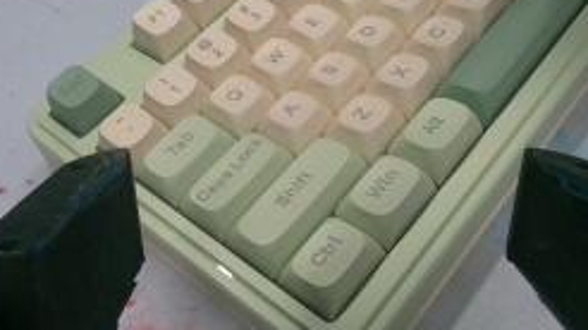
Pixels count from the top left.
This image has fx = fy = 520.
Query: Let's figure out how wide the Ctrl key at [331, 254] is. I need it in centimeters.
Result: It measures about 2.1 centimetres.
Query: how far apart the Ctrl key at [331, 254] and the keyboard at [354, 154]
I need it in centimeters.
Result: They're about 3.1 centimetres apart.
